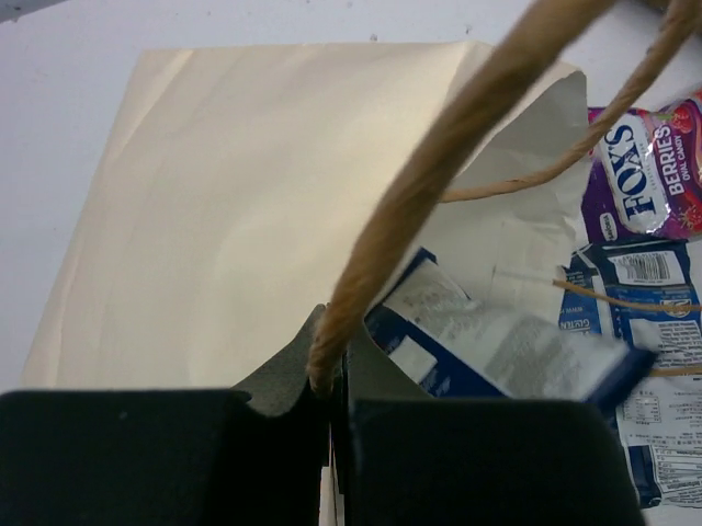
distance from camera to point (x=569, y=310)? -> I'd estimate 31.3 centimeters.
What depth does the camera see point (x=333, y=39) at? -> Estimated at 42.2 centimeters.
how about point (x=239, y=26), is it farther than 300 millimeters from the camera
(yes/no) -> yes
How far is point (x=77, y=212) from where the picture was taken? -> Point (x=77, y=212) sits about 43.0 centimeters away.
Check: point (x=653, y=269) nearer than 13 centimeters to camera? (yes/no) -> no
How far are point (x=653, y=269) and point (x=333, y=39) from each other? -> Close to 35.0 centimeters.
